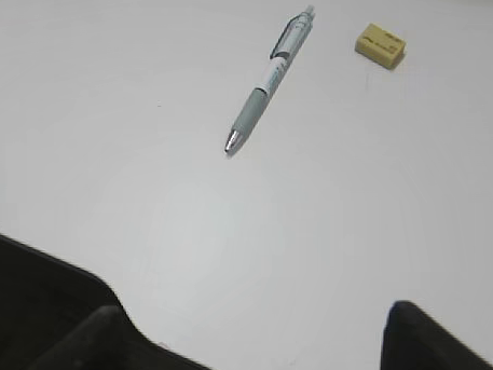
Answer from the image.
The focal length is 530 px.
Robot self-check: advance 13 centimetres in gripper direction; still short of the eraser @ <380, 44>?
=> Yep
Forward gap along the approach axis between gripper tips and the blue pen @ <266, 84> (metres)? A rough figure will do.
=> 0.29 metres more.
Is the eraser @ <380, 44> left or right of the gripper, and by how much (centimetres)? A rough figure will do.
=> It's 10 centimetres right.
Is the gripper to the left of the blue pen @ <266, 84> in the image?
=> Yep
